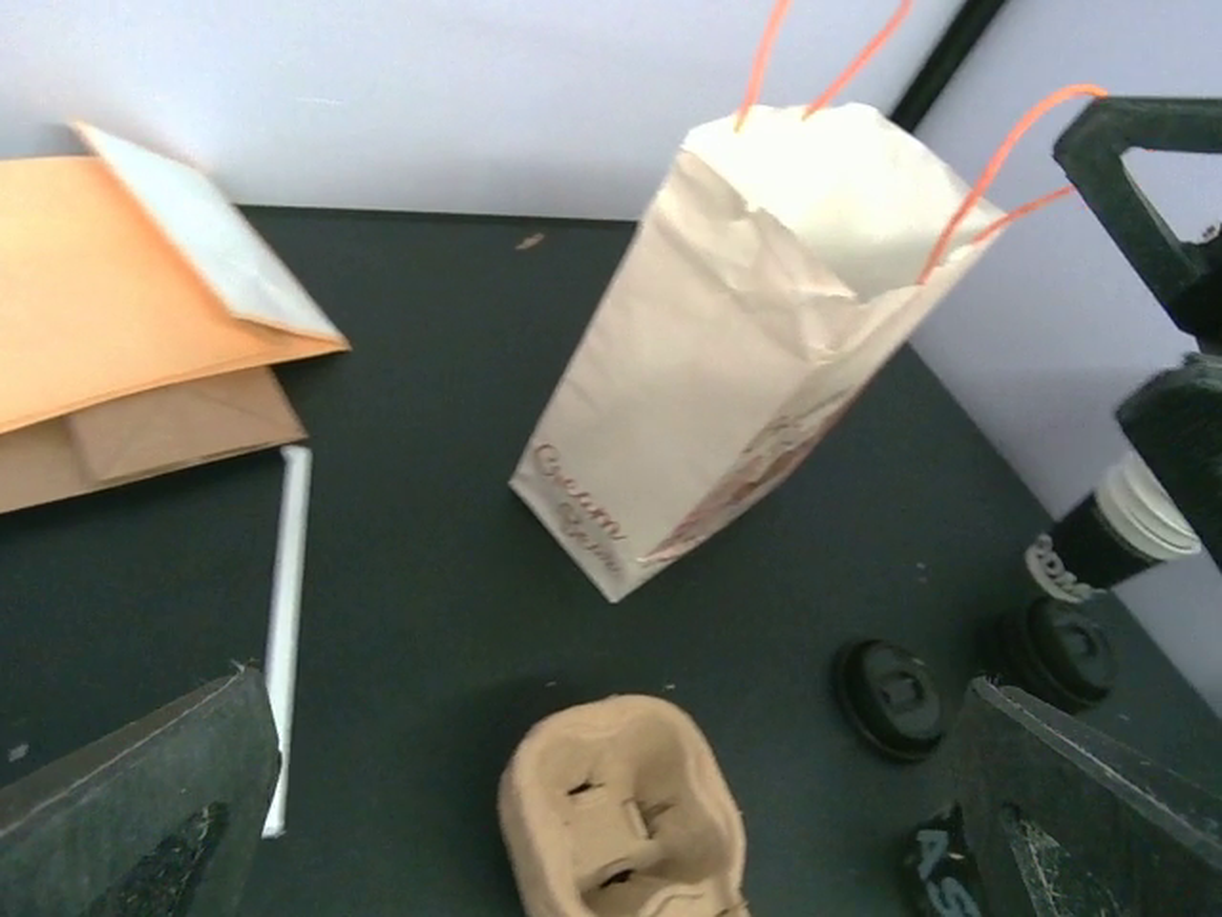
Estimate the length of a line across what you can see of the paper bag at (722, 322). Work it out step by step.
Real size: about 33.3 cm
Edge pixels: (546, 525), (894, 126)
Apparent size = sqrt((894 - 546)^2 + (525 - 126)^2) = 529 px
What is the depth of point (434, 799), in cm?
38.2
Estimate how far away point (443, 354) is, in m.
0.577
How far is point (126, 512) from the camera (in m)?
0.414
